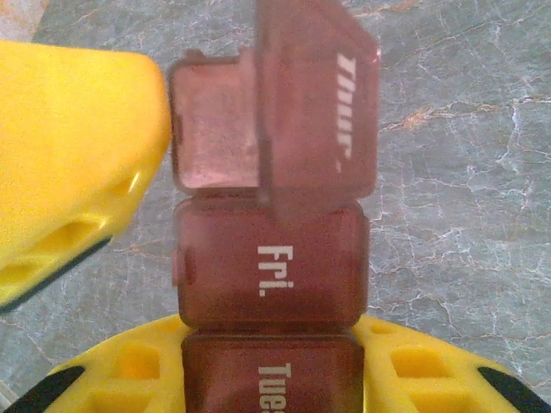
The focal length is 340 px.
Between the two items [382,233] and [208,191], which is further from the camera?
[382,233]

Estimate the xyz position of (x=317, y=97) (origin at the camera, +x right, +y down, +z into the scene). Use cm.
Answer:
(0.8, -2.1, 6.7)

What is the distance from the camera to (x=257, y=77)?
0.066 m

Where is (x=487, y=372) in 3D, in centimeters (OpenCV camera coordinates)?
(3.8, 3.1, 6.1)

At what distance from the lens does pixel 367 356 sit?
2.66 inches

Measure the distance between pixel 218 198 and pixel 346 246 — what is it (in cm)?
2.8

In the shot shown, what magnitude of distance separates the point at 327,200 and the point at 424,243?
0.180 metres

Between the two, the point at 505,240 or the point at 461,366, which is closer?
the point at 461,366

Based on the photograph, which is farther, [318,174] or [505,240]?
[505,240]

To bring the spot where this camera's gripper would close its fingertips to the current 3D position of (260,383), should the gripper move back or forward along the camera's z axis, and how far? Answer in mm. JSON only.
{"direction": "back", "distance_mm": 23}

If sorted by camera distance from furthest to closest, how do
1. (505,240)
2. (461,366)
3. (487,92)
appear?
(487,92)
(505,240)
(461,366)

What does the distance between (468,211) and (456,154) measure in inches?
1.57

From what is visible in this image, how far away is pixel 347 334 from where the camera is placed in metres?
0.073

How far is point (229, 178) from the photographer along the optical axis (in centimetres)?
6.8

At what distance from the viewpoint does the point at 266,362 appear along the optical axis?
2.74 inches

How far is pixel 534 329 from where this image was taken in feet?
0.629

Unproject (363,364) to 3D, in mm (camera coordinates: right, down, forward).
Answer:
(18, 33, 69)

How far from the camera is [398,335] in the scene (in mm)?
76

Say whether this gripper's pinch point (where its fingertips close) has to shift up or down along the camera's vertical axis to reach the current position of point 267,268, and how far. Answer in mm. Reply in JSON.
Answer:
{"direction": "up", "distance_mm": 22}

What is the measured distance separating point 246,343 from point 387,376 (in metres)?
0.028

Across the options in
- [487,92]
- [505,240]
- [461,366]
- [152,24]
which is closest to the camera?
[461,366]

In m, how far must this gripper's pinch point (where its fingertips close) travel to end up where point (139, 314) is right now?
0.252

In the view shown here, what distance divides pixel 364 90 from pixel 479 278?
7.37 inches

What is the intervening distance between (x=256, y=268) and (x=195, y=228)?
0.59 inches

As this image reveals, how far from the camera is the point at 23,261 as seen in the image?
6.1cm

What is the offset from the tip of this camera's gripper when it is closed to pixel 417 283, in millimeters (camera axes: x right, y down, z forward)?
(91, 17, 127)

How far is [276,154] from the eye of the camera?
0.067m
